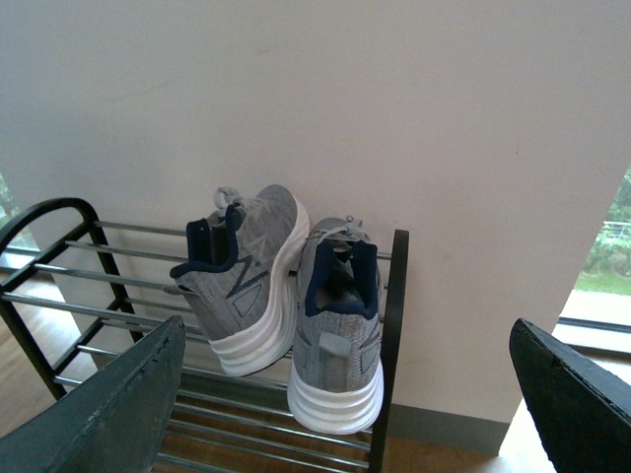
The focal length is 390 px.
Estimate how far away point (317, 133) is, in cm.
50.0
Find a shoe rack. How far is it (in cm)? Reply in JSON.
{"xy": [218, 439], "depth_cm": 85.4}
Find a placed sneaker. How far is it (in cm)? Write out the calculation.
Pixel: (244, 248)
Edges: (223, 369), (246, 199)
Size in pixels = √((246 - 223)² + (369 - 199)²) = 172 px
Physical size ≈ 16.1 cm
Depth = focal length × physical size / size in pixels = 390 × 16.1 / 172 = 36.5 cm
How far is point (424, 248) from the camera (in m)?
0.559
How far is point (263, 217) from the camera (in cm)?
38.4
